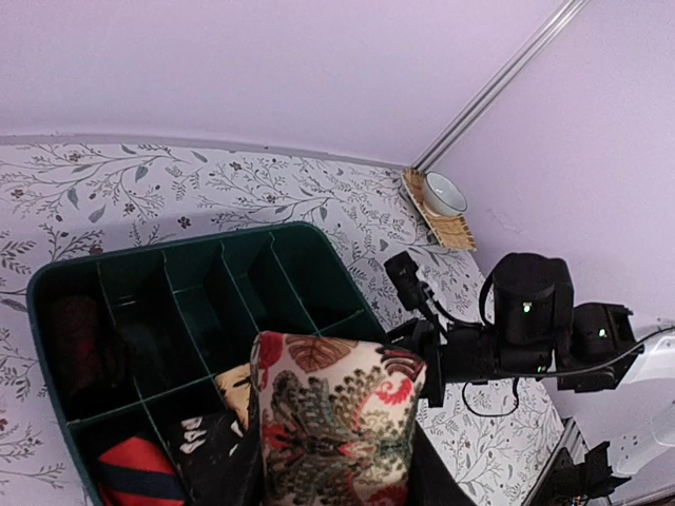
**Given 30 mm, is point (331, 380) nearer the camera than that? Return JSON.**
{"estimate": false}

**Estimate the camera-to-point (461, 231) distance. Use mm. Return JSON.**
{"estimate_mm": 747}

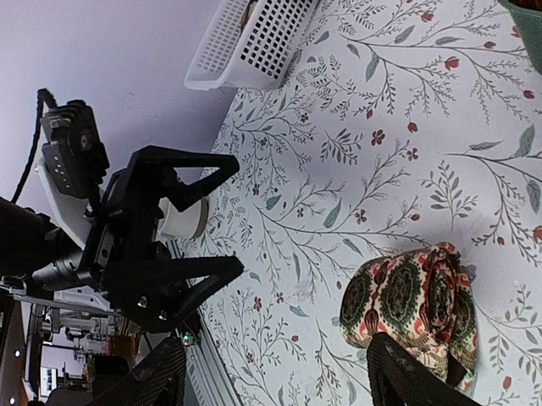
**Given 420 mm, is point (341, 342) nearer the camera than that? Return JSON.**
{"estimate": true}

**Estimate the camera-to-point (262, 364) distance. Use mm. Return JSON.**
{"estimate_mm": 325}

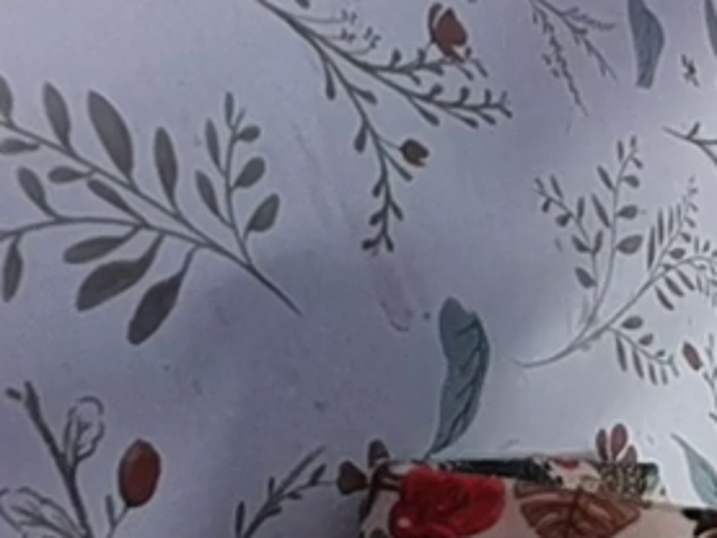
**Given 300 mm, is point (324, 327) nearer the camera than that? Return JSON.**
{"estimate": true}

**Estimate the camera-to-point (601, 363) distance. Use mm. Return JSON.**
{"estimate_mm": 178}

